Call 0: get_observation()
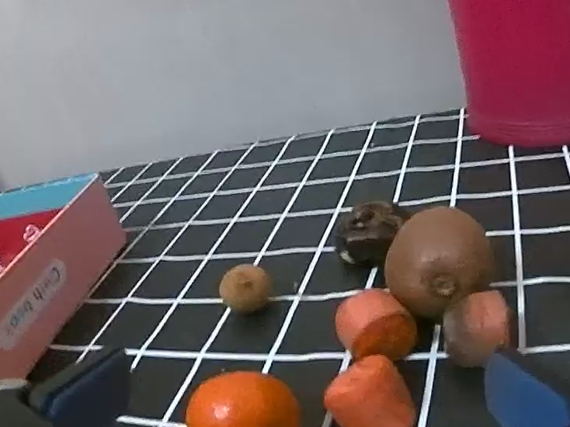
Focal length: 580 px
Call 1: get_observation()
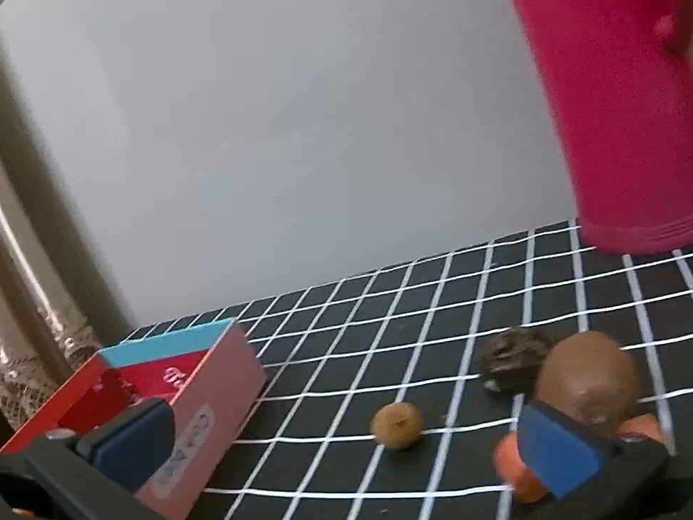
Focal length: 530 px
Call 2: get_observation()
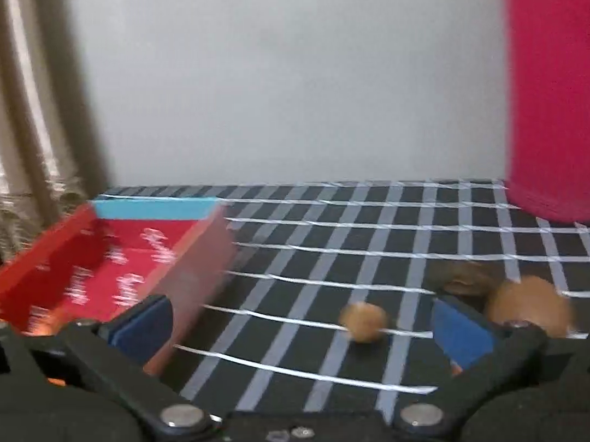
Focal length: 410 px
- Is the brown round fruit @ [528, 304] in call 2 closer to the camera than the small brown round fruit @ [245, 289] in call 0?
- yes
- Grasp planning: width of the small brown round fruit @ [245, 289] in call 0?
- about 0.028 m
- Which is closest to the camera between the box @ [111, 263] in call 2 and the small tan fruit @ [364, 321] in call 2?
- the small tan fruit
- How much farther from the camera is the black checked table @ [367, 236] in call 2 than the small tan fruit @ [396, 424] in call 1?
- 0.099 m
